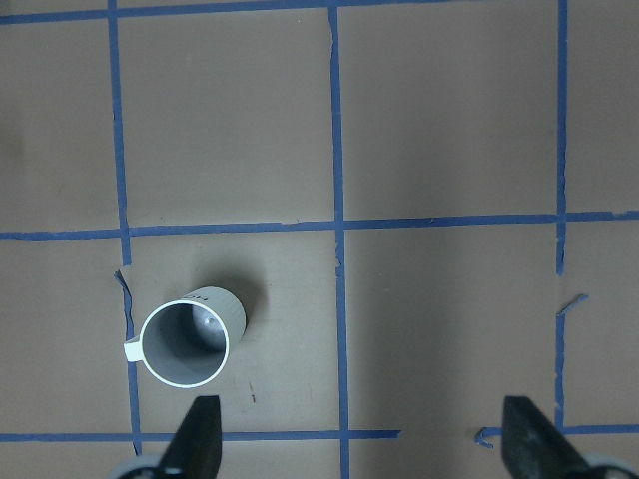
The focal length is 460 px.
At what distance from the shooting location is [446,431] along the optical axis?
1.714 ft

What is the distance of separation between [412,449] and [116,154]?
0.469m

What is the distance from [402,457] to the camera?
0.526m

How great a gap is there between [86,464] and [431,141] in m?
0.542

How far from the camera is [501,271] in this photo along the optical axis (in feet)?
1.662

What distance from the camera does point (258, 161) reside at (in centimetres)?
50.7

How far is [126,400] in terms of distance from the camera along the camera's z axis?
0.534 meters

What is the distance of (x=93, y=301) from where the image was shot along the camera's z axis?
526 millimetres

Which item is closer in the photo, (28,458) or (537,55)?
(537,55)

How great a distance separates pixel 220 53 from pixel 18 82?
22.7cm

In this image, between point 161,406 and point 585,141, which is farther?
point 161,406

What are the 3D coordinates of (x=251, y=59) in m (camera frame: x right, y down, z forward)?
(-0.077, -0.196, 0.498)

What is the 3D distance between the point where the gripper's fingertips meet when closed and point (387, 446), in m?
0.411

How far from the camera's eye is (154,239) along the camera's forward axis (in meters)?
0.518

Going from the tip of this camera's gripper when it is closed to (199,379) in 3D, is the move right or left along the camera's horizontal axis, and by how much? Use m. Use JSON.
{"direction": "left", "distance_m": 0.130}

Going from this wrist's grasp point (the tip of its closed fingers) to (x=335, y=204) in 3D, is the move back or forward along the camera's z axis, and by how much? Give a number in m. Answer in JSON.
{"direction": "forward", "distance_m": 0.347}

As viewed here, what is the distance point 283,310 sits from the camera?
519 millimetres

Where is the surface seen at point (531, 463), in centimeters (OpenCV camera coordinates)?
(5.7, 6.0, 12.5)

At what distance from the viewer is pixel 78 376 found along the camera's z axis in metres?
0.533

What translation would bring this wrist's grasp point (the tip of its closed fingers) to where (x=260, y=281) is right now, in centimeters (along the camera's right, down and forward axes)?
(-8.2, -1.2, 35.8)

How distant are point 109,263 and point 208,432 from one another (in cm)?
44.4

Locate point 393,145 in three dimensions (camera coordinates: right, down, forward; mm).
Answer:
(77, -104, 500)

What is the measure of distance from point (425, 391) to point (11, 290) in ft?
1.589

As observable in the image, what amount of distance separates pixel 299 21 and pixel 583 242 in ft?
1.274
